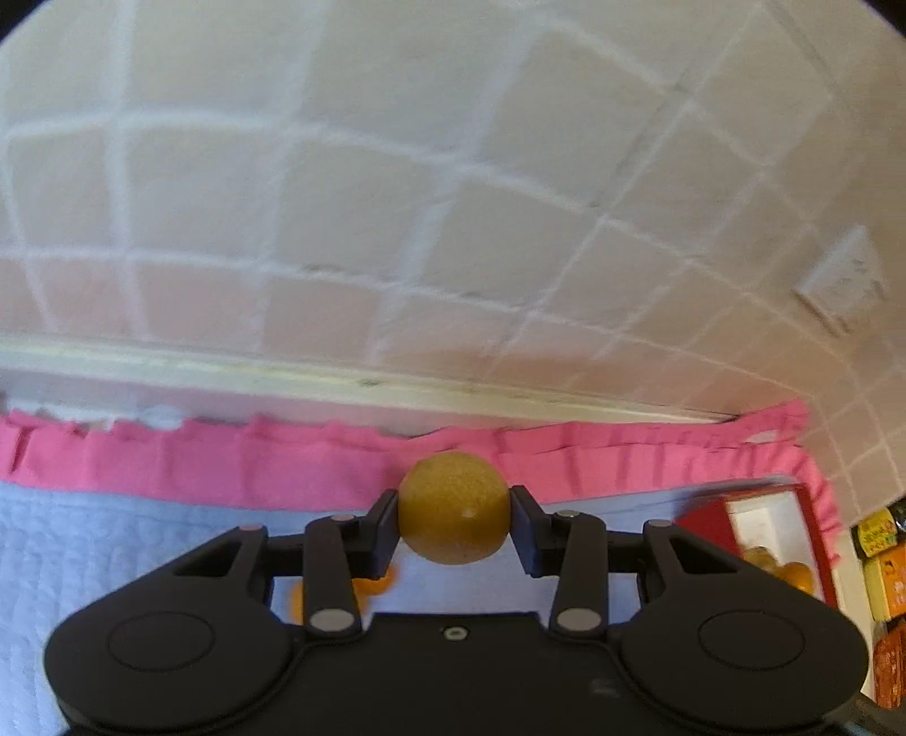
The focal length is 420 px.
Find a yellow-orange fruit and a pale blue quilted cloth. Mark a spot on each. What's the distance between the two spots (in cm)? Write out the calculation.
Yellow-orange fruit: at (453, 516), depth ≈ 12.5 cm
Pale blue quilted cloth: at (114, 544), depth ≈ 15.6 cm
Gap across the image ≈ 18.3 cm
Depth gap = 15.6 − 12.5 = 3.1 cm
Straight-line distance = √(gap across the image² + depth gap²) = √(18.3² + 3.1²) = 18.6 cm
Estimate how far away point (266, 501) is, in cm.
22.0
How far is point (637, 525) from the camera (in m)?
0.316
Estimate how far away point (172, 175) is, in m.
0.129
